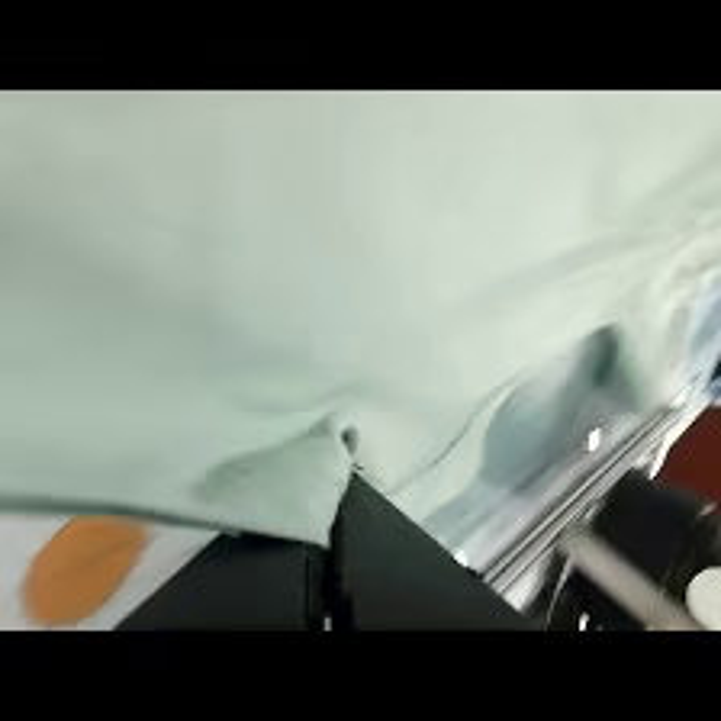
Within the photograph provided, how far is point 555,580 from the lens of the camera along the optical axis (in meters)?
0.664
